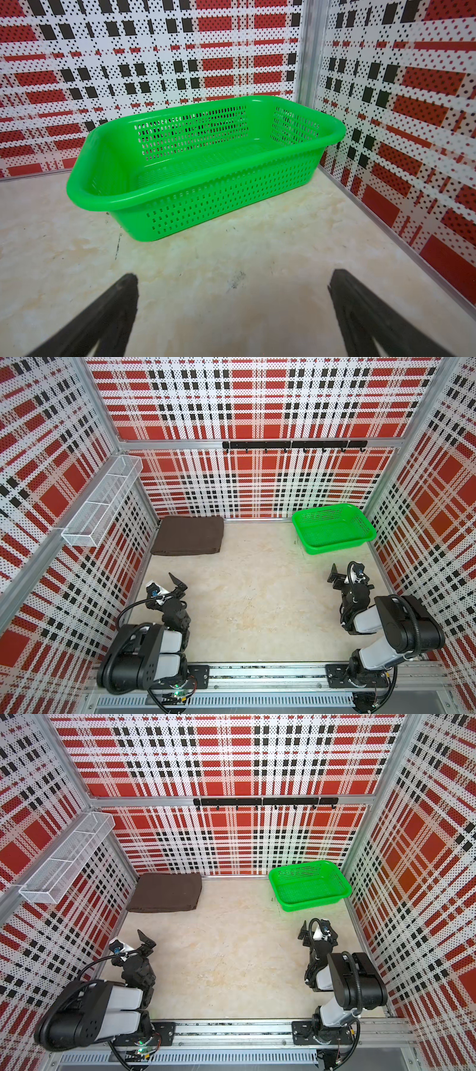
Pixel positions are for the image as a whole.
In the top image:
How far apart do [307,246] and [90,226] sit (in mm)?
317

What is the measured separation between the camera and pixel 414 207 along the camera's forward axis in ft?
0.98

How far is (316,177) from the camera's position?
1.244ft

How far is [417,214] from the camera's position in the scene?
0.967 ft

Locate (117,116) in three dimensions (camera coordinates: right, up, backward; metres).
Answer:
(-0.282, 0.137, -0.458)

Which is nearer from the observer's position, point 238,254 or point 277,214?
point 238,254

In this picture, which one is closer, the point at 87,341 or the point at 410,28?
the point at 87,341

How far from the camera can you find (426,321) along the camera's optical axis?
0.19 m

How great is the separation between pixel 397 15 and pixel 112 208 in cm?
42.3

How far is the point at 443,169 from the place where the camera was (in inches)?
10.03

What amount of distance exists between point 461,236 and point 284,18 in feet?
1.50

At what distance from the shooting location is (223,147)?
1.573 feet

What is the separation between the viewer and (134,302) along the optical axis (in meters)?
0.09

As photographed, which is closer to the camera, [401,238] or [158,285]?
[158,285]

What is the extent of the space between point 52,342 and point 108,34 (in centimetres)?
47.1

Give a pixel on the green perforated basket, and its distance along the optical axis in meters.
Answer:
(192, 191), 0.237 meters

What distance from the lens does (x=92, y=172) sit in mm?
248

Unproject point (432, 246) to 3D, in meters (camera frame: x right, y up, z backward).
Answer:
(0.265, -0.087, -0.282)
